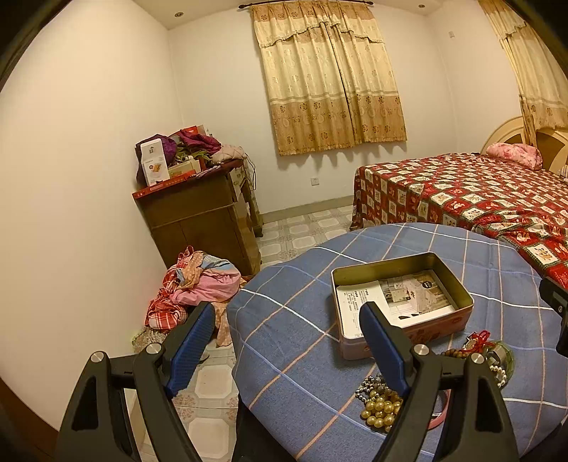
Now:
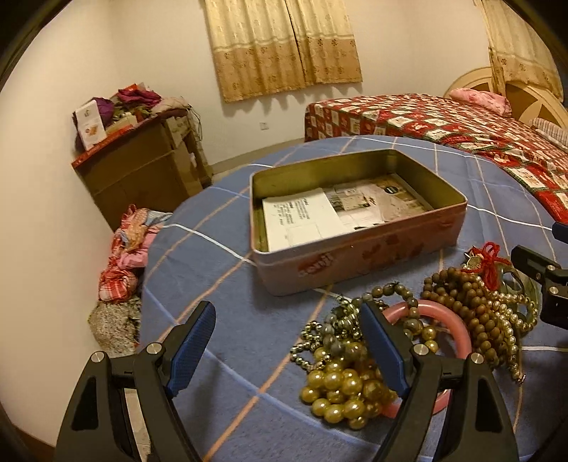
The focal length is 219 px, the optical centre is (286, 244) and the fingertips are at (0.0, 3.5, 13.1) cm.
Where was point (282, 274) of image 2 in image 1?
[355, 349]
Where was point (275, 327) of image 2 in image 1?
[346, 379]
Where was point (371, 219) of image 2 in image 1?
[410, 310]
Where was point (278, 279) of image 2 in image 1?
[352, 352]
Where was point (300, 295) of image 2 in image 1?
[362, 360]
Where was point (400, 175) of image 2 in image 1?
[435, 271]
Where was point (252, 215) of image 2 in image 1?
[333, 302]
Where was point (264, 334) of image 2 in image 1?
[340, 382]
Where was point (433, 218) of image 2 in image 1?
[447, 318]
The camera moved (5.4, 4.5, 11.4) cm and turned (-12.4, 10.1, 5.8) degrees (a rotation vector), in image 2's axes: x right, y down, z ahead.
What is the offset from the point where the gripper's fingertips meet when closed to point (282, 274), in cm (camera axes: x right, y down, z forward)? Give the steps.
Same point in image 1: (355, 349)
Lens distortion: too large to triangulate
Depth ≈ 15.9 cm
Right of the camera = (x − centre x) × depth ÷ focal length = (282 − 286) × 15.9 ÷ 219 = -0.3 cm
Down from the camera = (y − centre y) × depth ÷ focal length = (274 − 244) × 15.9 ÷ 219 = 2.2 cm
From the fingertips = (right, down, depth) − fingertips = (-0.3, 2.2, 15.9) − (0.0, 3.5, 13.1) = (-0.3, -1.3, 2.8) cm
Would the fingertips close on that exact spot? no
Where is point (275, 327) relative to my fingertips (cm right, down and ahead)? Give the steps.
Same point in image 1: (346, 379)
Lens distortion: too large to triangulate
Depth ≈ 15.4 cm
Right of the camera ≈ -0.8 cm
Down from the camera ≈ 6.1 cm
From the fingertips = (right, down, depth) − fingertips = (-0.8, 6.1, 15.4) − (0.0, 3.5, 13.1) = (-0.8, 2.6, 2.3) cm
Would the fingertips close on that exact spot? no
